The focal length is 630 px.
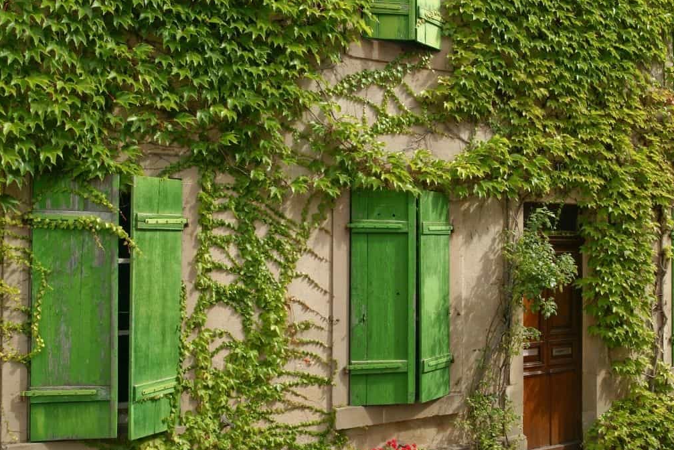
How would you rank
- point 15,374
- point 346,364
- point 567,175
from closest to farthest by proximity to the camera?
1. point 15,374
2. point 346,364
3. point 567,175

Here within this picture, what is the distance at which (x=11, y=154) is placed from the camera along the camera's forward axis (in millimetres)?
4375

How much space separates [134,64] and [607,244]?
5207mm

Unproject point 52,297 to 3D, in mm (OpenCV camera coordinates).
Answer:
(-2022, 517, 4501)

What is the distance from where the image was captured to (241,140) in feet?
16.9

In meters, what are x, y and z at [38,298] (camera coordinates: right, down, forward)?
(-2.11, 0.52, 4.48)

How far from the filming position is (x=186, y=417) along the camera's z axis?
16.2ft

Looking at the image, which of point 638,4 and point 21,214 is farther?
point 638,4

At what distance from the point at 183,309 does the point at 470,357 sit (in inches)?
115

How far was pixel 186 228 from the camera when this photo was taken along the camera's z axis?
5.06 metres

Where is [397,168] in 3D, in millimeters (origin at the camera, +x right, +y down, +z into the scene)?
(547, -507, 5641)

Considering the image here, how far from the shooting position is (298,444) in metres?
5.34

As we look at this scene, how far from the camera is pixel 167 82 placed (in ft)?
16.1

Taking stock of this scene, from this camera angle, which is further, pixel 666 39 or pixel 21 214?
pixel 666 39

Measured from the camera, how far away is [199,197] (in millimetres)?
5062

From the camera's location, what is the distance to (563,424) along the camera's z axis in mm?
7030

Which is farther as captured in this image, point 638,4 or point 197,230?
point 638,4

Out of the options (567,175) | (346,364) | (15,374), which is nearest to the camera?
(15,374)

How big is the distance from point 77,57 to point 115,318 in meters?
1.90

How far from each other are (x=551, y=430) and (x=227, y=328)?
13.1 feet

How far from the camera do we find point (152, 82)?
4.79 m

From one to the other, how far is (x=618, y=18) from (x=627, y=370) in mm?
3968

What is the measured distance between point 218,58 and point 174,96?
47 centimetres
